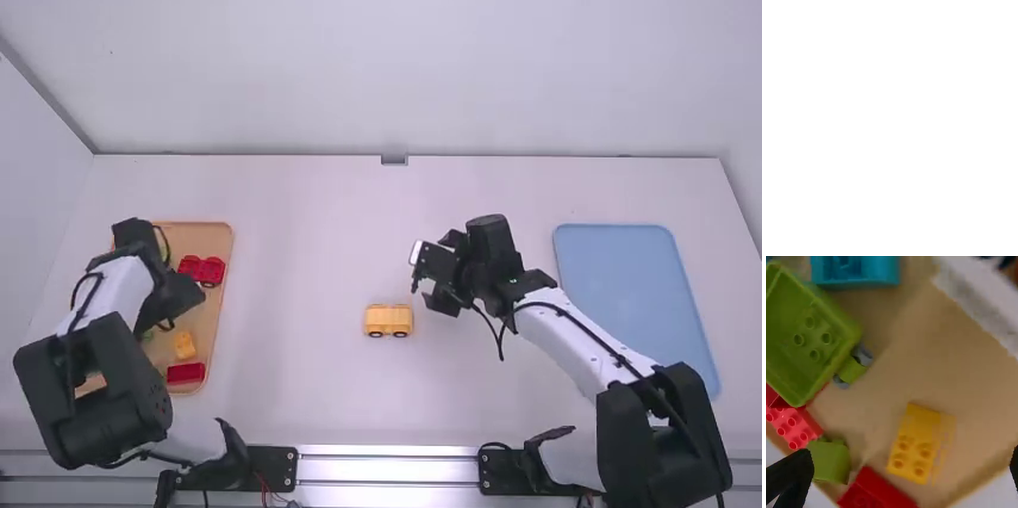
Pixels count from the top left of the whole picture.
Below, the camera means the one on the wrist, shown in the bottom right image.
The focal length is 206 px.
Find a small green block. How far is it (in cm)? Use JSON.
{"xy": [830, 461], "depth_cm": 17.3}
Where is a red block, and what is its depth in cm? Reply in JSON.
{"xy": [875, 492], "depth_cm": 17.4}
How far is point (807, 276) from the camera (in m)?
0.159
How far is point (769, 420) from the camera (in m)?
0.188
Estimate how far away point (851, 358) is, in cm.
14.8
